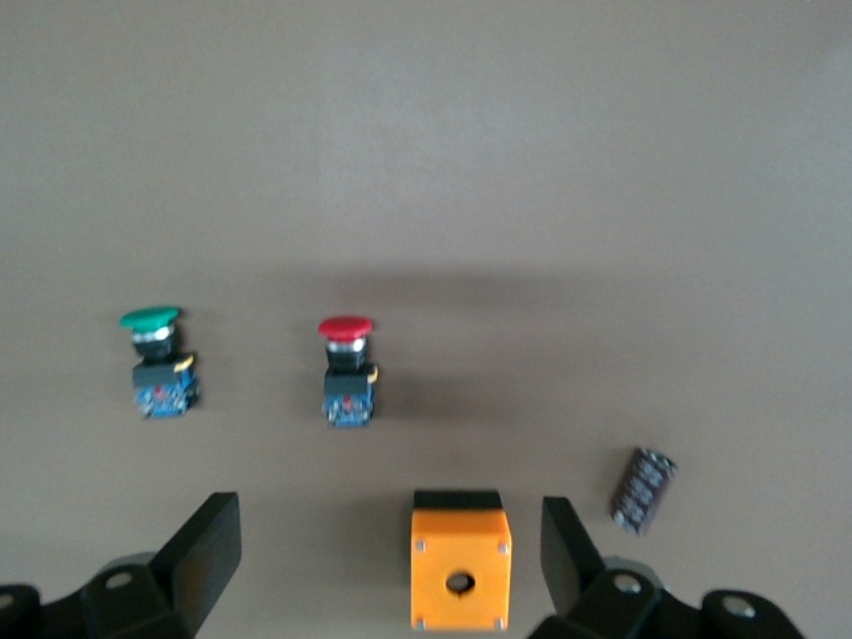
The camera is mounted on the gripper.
Estimate the gripper-frame move that brings the fingertips to the red cap.
Left 0.046 m; up 0.032 m; forward 0.213 m

How far sideways, vertically and forward or back is the green-capped button from the tool tip?
Left 0.188 m; up 0.038 m; forward 0.202 m

